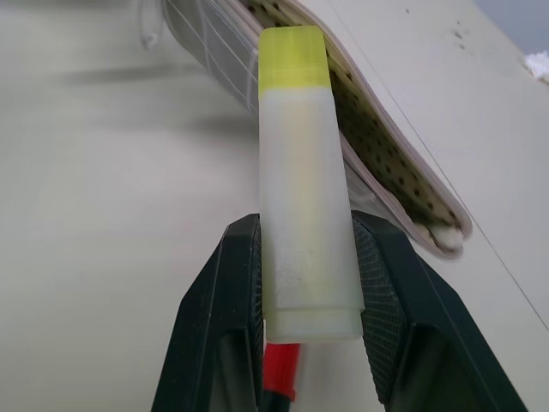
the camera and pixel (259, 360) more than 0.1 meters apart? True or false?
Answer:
false
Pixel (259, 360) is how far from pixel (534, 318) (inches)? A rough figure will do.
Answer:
10 inches
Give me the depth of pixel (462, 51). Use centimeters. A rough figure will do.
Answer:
50 centimeters
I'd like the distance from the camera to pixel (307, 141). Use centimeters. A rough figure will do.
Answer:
10 centimeters
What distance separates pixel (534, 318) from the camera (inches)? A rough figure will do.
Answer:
9 inches
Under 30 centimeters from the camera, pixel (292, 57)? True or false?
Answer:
true
